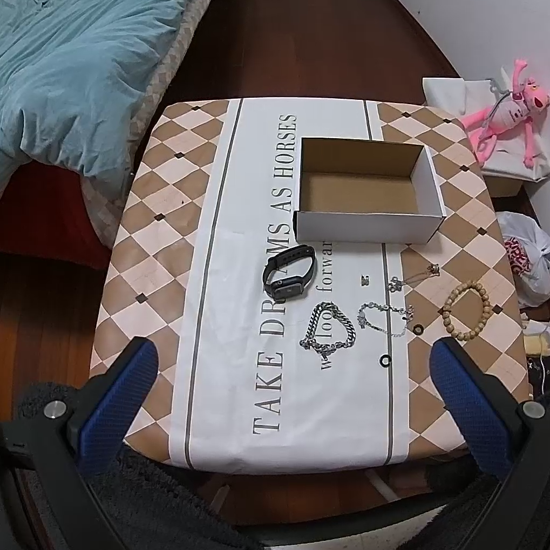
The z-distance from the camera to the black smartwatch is 14.7 inches.
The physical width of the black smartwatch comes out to 2.8 inches.
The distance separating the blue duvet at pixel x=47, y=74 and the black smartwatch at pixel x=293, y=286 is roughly 21.2 inches.
